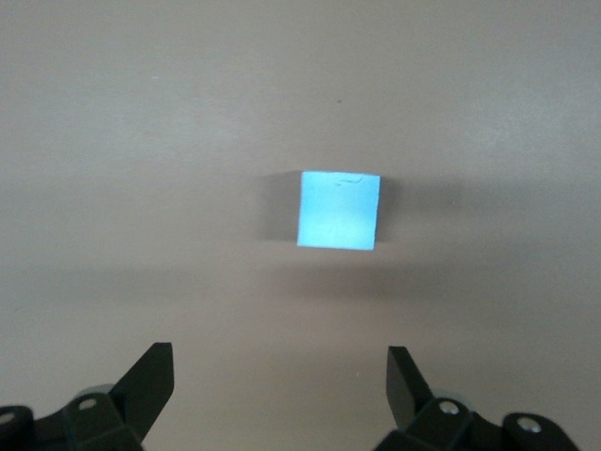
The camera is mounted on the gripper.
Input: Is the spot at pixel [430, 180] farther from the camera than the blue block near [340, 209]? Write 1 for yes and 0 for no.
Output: 1
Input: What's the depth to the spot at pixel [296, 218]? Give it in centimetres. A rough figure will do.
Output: 35 cm from the camera.
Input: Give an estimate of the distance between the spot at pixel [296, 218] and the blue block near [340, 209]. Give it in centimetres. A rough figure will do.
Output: ~7 cm
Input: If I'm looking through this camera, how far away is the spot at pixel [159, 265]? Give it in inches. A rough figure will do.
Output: It's about 14 in away.
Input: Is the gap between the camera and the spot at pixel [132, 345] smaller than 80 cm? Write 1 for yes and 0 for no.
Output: 1
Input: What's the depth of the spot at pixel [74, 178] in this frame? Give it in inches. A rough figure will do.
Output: It's about 13 in away.
